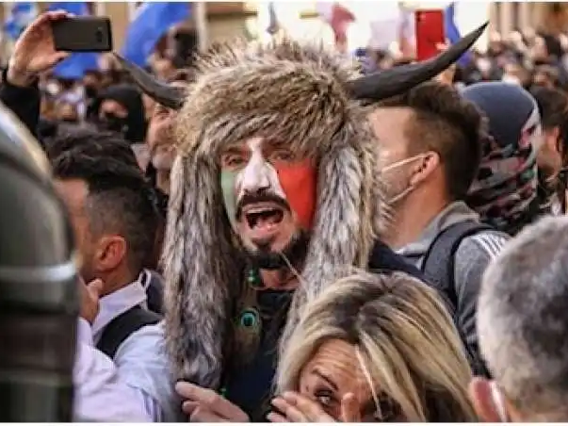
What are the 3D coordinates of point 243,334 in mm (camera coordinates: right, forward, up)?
(-69, 2315, -206)

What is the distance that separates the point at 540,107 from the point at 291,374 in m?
3.51

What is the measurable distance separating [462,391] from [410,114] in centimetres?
121

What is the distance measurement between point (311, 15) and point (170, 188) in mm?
4989

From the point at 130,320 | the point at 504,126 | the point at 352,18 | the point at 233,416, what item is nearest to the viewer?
the point at 233,416

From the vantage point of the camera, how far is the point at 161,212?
3.11 m

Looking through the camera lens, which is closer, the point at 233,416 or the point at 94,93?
the point at 233,416

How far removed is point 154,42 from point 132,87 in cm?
32

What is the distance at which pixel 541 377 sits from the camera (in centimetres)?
130

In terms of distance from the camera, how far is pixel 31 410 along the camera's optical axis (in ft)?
2.43

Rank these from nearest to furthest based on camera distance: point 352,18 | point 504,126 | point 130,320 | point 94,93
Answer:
point 130,320
point 504,126
point 352,18
point 94,93

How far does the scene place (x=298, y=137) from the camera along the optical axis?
2312 millimetres

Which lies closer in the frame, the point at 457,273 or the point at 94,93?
the point at 457,273

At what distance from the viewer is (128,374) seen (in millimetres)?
2270

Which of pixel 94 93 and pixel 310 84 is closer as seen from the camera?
pixel 310 84

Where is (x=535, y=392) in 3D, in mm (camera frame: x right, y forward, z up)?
(240, 1304, -172)

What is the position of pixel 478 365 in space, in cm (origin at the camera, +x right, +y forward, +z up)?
(31, 214, -24)

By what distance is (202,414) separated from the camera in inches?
84.4

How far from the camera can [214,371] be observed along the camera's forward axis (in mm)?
2271

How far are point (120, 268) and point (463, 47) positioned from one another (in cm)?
84

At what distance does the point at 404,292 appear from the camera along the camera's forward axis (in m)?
2.02

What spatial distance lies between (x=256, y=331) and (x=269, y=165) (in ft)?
0.93

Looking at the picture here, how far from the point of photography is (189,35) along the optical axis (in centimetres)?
1323
